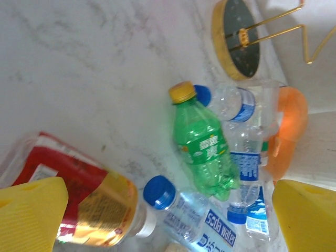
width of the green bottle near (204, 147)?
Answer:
0.056 meters
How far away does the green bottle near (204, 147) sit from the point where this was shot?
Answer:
0.239 meters
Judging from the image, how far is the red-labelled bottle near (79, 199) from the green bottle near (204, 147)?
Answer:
0.148 meters
